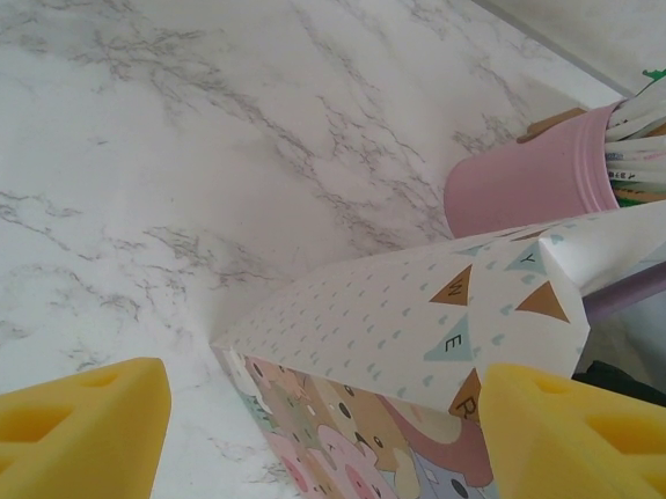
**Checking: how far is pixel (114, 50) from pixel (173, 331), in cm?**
20.1 cm

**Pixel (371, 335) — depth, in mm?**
175 mm

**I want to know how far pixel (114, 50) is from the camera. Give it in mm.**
309 mm

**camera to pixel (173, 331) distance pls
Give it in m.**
0.309 m

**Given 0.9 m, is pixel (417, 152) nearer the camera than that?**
Yes

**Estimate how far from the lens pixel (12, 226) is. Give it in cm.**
26.9 cm

